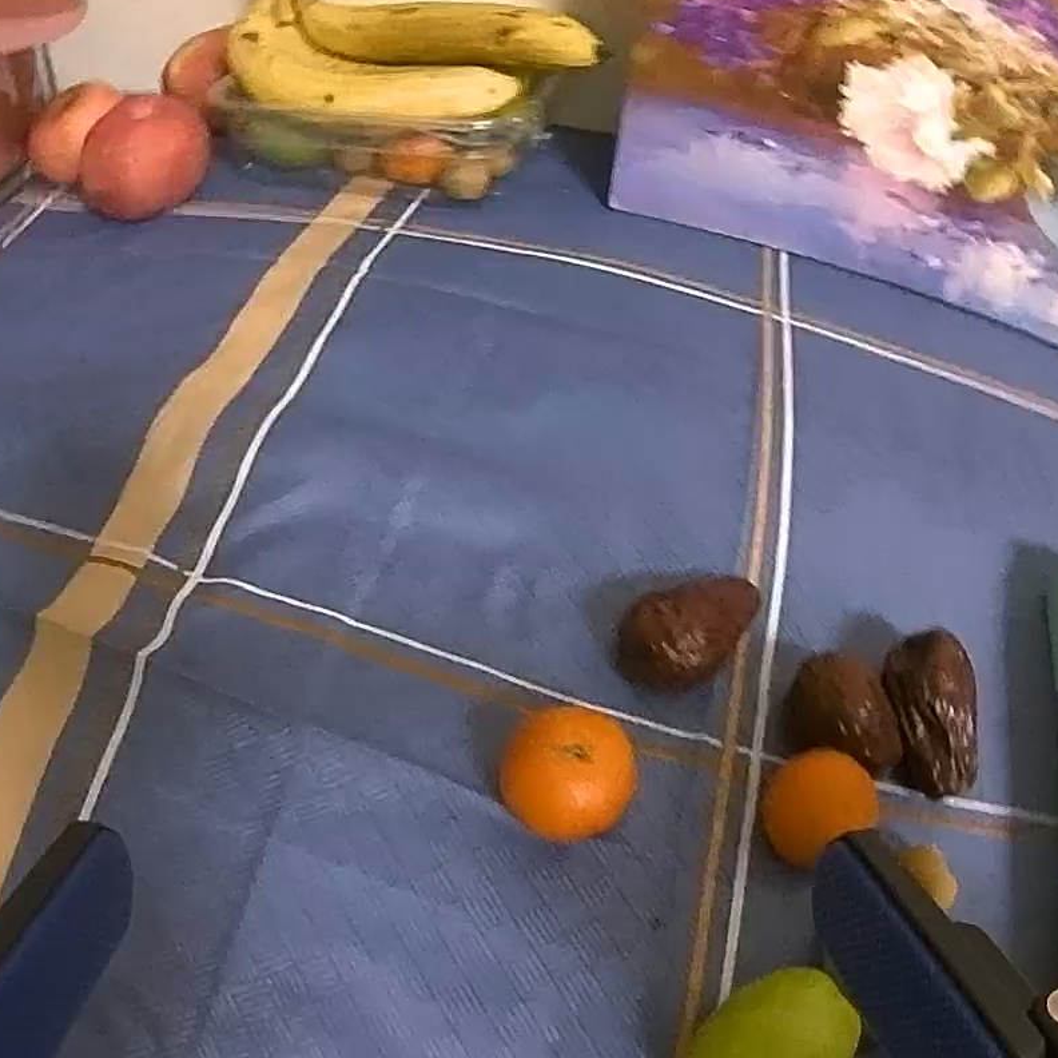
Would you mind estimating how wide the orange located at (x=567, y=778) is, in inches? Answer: Looks like 1.5 inches.
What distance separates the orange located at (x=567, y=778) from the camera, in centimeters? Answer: It's about 21.6 centimeters away.
